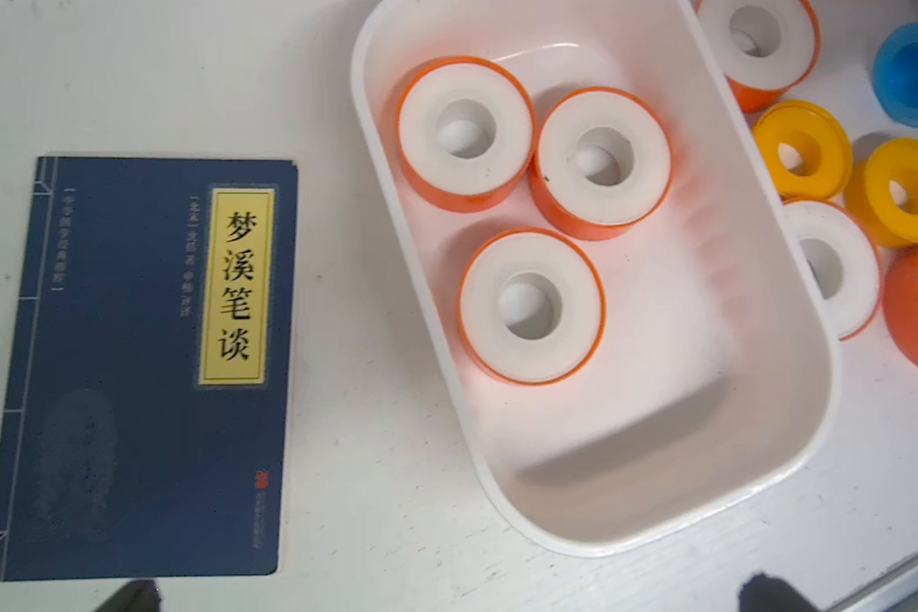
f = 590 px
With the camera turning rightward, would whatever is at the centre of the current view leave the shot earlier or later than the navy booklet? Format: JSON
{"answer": "later"}
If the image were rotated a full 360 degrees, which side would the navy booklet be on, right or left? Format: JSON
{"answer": "left"}
